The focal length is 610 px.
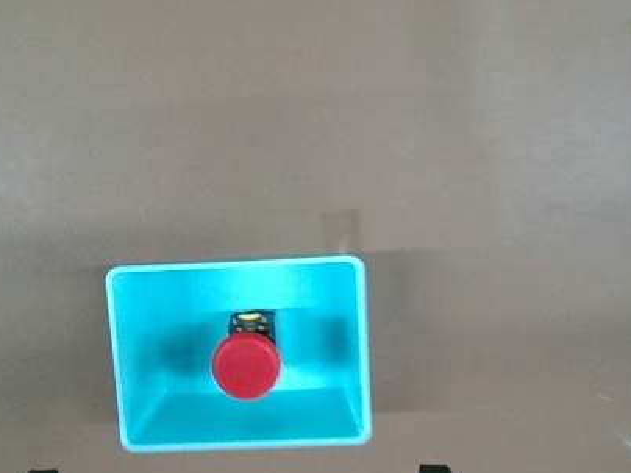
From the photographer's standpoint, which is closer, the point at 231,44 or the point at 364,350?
the point at 364,350

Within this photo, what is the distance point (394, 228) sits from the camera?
40.2 cm

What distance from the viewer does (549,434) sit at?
0.418 meters

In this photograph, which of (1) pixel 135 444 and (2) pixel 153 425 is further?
(2) pixel 153 425

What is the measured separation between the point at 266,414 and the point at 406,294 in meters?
0.121

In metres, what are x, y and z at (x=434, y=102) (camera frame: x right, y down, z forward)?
(0.076, -0.086, 0.395)

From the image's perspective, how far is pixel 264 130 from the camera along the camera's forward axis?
15.51 inches

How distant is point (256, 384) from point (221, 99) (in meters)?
0.183

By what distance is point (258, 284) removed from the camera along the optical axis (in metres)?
0.403

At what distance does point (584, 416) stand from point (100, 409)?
33.3 centimetres

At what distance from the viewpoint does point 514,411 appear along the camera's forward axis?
416mm

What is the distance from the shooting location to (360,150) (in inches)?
15.61

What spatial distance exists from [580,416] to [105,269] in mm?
337

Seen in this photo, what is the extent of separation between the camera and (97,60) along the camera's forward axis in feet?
1.269

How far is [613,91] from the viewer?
397 mm

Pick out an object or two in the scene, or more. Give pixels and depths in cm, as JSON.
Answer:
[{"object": "box", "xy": [239, 422], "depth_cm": 36.9}]

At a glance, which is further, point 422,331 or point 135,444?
point 422,331

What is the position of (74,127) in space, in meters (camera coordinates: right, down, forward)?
(-0.159, -0.072, 0.391)
